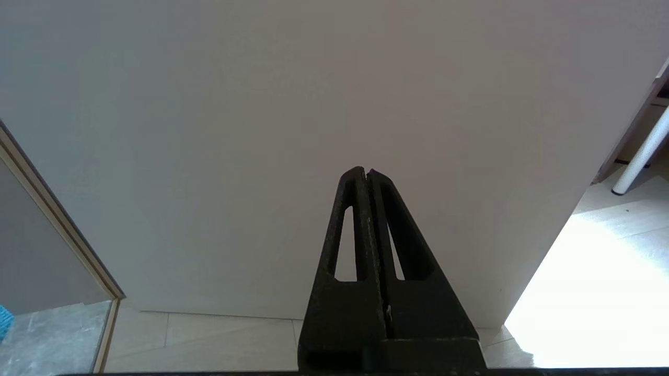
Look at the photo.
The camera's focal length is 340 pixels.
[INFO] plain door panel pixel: [313, 105]
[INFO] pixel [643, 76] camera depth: 16.5 inches
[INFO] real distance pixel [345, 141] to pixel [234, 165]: 7.3 inches
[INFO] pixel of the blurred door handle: Not in view
